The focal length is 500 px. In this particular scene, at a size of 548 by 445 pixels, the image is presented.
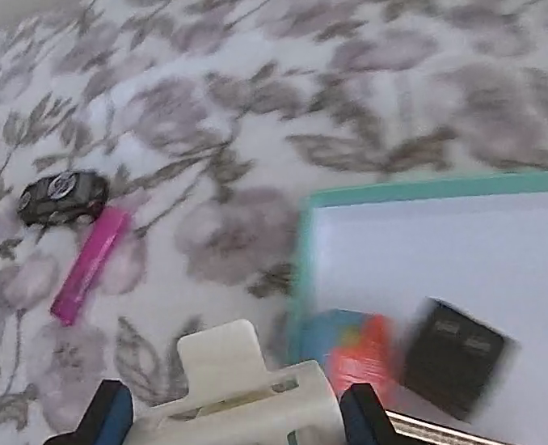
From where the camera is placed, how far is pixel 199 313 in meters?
0.263

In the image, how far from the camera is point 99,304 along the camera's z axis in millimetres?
284

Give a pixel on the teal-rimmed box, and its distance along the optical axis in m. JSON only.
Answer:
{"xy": [545, 183], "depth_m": 0.217}

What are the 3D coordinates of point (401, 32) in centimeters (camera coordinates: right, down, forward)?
(8.8, -13.0, 31.7)

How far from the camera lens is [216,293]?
0.266 metres

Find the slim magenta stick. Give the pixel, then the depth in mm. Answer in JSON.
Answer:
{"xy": [92, 274], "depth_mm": 289}

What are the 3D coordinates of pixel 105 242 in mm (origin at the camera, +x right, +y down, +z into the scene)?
(-104, 12, 296)

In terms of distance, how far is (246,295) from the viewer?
261 mm

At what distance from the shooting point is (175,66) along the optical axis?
1.165 ft

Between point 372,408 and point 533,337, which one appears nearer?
point 372,408

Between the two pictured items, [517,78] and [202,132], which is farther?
[202,132]

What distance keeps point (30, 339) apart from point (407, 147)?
26.1 centimetres

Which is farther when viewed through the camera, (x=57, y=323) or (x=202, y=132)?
(x=202, y=132)

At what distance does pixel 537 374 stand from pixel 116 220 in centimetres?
25.3

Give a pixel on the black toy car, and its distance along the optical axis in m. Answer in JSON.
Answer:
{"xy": [61, 197], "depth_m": 0.300}

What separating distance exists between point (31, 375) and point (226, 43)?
0.270 m

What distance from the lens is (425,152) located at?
272 mm

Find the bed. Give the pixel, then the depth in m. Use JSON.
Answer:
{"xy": [383, 31], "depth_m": 0.322}

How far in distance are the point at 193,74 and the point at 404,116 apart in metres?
0.155

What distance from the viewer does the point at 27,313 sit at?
296mm

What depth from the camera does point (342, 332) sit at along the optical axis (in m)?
0.207
